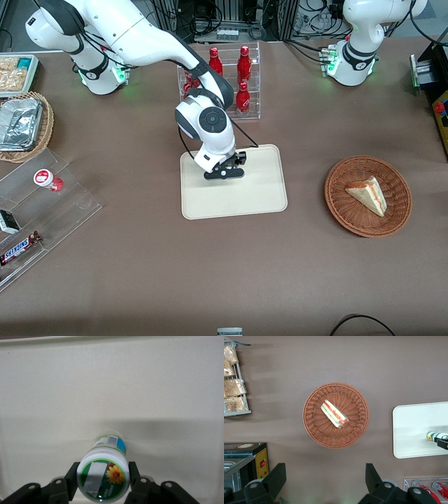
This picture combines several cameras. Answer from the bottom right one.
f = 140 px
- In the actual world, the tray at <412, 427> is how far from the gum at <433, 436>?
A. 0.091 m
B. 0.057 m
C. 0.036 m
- A. 0.091 m
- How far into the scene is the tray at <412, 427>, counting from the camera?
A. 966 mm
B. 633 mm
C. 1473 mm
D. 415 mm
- B. 633 mm
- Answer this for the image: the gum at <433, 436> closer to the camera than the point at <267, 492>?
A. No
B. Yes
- A. No
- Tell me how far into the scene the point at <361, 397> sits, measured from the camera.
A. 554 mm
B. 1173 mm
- A. 554 mm
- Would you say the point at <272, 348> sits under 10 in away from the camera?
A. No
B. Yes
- A. No
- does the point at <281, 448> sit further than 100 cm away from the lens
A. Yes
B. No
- B. No
